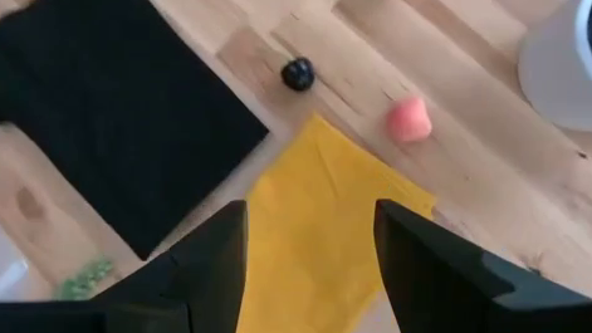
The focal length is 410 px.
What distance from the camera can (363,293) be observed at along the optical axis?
29.9 cm

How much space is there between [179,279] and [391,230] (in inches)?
1.95

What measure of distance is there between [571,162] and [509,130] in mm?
48

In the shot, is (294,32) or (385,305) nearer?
(385,305)

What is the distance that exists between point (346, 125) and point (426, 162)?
2.58 inches

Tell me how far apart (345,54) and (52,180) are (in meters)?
0.261

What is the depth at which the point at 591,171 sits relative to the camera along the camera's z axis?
30.1 cm

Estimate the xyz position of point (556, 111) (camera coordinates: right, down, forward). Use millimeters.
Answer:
(178, -38, 284)

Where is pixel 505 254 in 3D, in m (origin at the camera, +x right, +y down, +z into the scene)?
(0.151, 0.063, 0.302)

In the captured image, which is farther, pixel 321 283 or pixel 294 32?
pixel 294 32

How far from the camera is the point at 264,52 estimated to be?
322mm

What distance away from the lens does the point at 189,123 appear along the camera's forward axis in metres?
0.309

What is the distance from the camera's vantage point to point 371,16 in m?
0.317

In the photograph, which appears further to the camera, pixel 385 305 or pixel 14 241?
pixel 14 241

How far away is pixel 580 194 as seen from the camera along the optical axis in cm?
30.1

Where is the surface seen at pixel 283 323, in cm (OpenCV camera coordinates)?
(-0.9, 11.1, 29.5)

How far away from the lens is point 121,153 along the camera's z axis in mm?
314

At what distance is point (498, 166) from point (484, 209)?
33mm

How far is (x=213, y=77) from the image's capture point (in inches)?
12.50

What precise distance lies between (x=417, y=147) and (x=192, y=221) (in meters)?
0.181

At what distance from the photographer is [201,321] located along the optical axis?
0.065m
